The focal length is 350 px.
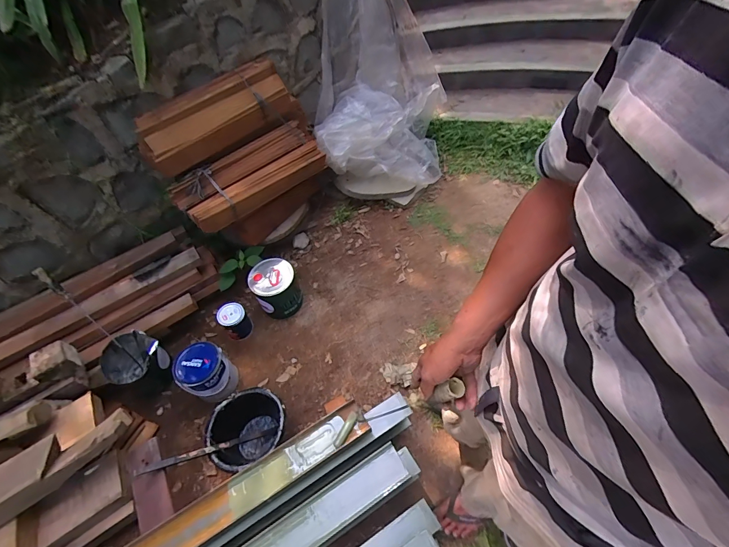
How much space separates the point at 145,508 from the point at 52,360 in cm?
57.7

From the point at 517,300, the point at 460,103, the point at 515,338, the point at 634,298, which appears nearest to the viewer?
the point at 634,298

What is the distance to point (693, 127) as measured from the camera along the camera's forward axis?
0.17 m

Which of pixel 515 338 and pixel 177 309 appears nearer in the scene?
pixel 515 338

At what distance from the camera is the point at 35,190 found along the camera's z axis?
1.30 meters

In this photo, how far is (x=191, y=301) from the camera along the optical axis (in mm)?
1450

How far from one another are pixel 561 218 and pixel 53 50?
1.68 m

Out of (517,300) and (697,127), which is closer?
(697,127)

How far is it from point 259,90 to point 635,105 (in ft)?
4.99

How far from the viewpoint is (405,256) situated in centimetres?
169.7

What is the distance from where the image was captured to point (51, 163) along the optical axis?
1.27 meters

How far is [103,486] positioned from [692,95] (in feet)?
4.76

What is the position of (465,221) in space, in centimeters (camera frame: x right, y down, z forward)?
(52.4, -26.8, 182.9)

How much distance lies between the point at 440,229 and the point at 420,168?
40.1 centimetres

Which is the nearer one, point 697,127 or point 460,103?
point 697,127

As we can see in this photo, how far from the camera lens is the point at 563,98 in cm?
228.2

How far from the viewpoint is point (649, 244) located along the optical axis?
7.63 inches

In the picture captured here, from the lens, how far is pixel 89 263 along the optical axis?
61.04 inches

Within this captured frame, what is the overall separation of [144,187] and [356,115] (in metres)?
1.06

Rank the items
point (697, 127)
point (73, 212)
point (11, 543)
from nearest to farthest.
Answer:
point (697, 127)
point (11, 543)
point (73, 212)

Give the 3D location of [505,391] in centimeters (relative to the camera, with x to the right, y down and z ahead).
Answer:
(16.6, 13.9, 41.6)

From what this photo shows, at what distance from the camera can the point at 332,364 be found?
141.0 centimetres

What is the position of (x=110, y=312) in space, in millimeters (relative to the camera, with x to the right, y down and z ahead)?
(-969, 147, 1349)
